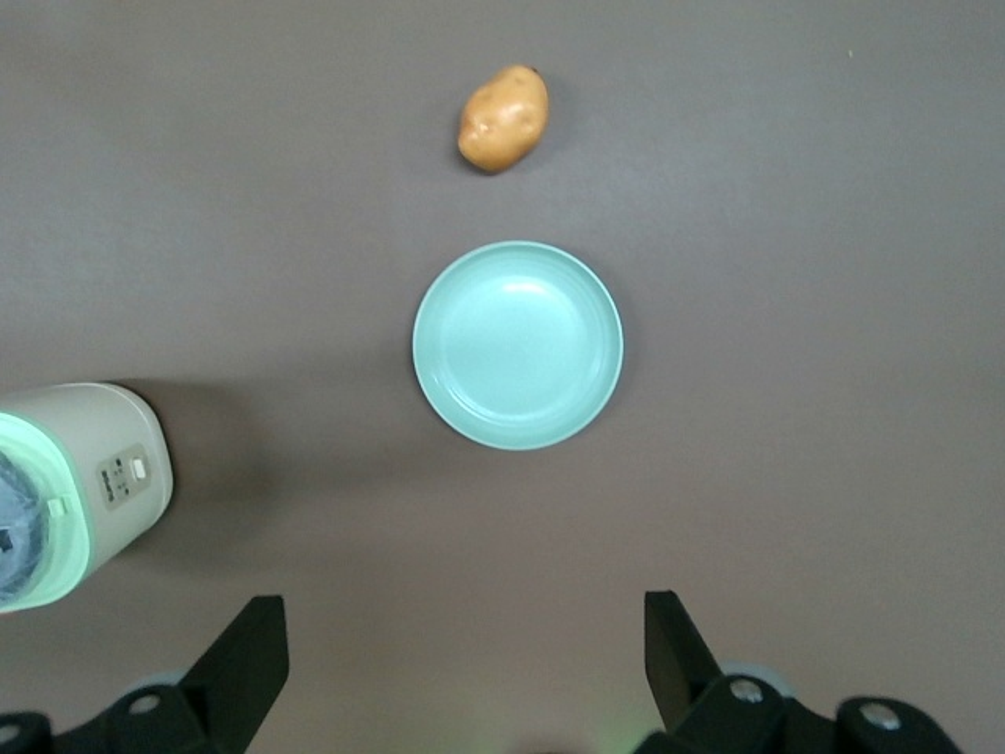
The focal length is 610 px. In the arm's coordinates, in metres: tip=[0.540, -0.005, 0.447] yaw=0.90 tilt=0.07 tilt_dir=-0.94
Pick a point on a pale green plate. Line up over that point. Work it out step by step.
Pale green plate: pixel (518, 344)
Where the gripper would land: (510, 343)
Error right in the picture ~ 0.008 m
Error up in the picture ~ -0.002 m
Picture right, in the arm's axes = (cos(yaw), sin(yaw)) = (cos(0.90), sin(0.90)) = (0.622, 0.783)
Picture up, in the arm's axes = (-sin(yaw), cos(yaw)) = (-0.783, 0.622)
Move = error right * picture right + error up * picture up = 0.008 * (0.622, 0.783) + (-0.002) * (-0.783, 0.622) = (0.007, 0.005) m
New position = tip + move = (0.540, -0.005) + (0.007, 0.005) = (0.547, 0.000) m
Distance to move = sqrt(0.007**2 + 0.005**2) = 0.009 m
Lined up to begin with (within 0.02 m)? 0.009 < 0.02, so yes
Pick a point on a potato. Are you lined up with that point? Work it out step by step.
Potato: pixel (504, 118)
Where the gripper would land: (510, 343)
Error right in the picture ~ 0.001 m
Error up in the picture ~ 0.196 m
Picture right, in the arm's axes = (cos(yaw), sin(yaw)) = (cos(0.90), sin(0.90)) = (0.622, 0.783)
Picture up, in the arm's axes = (-sin(yaw), cos(yaw)) = (-0.783, 0.622)
Move = error right * picture right + error up * picture up = 0.001 * (0.622, 0.783) + 0.196 * (-0.783, 0.622) = (-0.153, 0.123) m
New position = tip + move = (0.540, -0.005) + (-0.153, 0.123) = (0.387, 0.118) m
Distance to move = sqrt((-0.153)**2 + 0.123**2) = 0.196 m
Lined up (within 0.02 m)? 0.196 >= 0.02, so no
